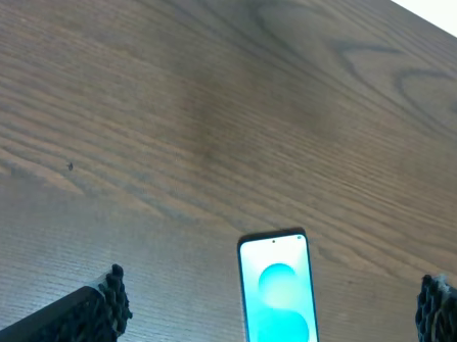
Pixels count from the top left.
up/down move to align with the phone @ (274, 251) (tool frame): down 0.142 meters
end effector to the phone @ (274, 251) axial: 0.205 meters
